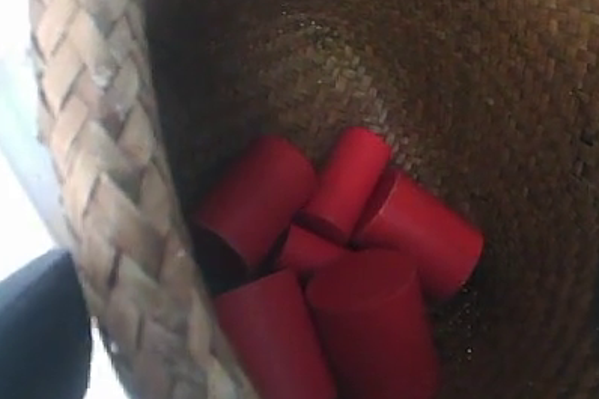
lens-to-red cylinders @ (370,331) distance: 0.246 meters
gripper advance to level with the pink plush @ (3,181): not in this picture
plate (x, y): not in view
